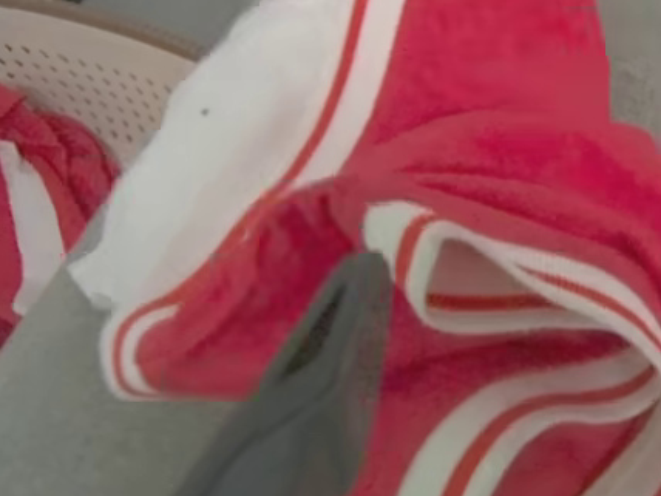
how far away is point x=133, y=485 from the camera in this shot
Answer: 231 mm
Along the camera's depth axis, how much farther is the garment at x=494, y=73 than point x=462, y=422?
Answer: 42 mm
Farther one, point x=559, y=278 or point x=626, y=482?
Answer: point x=626, y=482
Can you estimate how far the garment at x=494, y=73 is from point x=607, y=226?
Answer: 66 mm
